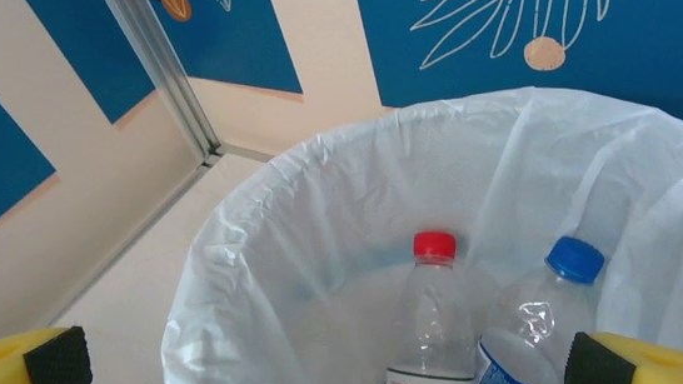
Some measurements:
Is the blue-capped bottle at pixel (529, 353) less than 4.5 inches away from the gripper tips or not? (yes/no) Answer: No.
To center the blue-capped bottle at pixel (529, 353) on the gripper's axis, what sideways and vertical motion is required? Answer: 5.3 inches to the right; 6.9 inches down.
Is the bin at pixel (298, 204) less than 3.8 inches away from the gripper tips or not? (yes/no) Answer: No.
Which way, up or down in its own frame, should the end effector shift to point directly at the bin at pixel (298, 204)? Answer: Down.
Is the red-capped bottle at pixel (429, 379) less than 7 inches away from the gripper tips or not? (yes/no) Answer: No.
